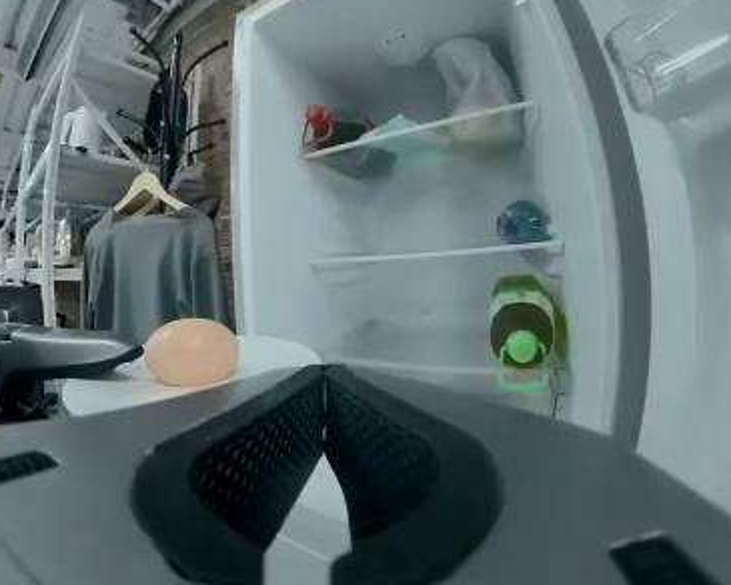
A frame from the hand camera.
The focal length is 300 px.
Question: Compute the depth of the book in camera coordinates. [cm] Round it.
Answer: I don't see any book in this image.

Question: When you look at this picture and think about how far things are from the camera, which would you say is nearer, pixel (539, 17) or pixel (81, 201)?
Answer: Pixel (539, 17).

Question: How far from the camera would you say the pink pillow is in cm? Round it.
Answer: I can't find the pink pillow in this picture.

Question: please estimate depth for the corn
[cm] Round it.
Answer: This photo doesn't show any corn.

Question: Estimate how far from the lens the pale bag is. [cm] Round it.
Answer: About 45 cm.

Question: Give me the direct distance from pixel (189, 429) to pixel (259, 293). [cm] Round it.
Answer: About 38 cm.

